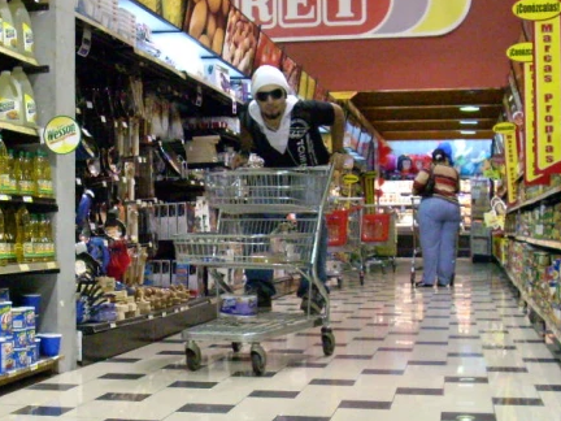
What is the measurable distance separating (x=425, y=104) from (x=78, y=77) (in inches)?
485

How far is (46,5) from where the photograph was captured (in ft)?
14.8

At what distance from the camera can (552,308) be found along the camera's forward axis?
5.39 m

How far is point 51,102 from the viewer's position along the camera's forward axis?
4524mm

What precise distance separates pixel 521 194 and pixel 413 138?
45.4ft

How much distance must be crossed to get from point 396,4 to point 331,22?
39.8 inches

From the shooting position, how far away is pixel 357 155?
1789 cm

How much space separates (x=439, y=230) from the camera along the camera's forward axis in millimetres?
11121

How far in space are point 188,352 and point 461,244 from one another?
18806 mm

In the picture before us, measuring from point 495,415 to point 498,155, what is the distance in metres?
16.7

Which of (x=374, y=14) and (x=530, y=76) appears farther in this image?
(x=374, y=14)

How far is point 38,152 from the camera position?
4.51 metres

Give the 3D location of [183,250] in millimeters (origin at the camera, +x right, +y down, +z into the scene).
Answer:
(-516, 211, 4964)

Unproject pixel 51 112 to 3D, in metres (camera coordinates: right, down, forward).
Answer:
(-1.11, -0.48, 4.52)

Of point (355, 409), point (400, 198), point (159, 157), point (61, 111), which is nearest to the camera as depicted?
point (355, 409)

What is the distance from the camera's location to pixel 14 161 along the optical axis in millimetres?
4379

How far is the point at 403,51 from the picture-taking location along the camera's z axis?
14249 mm

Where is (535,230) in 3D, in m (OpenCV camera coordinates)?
(2.16, 0.17, 8.02)

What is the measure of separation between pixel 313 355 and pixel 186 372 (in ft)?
3.21

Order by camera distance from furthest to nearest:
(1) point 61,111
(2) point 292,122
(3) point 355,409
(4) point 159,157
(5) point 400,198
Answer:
(5) point 400,198, (4) point 159,157, (2) point 292,122, (1) point 61,111, (3) point 355,409

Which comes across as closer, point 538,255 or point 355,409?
point 355,409

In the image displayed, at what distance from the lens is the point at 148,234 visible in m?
6.80
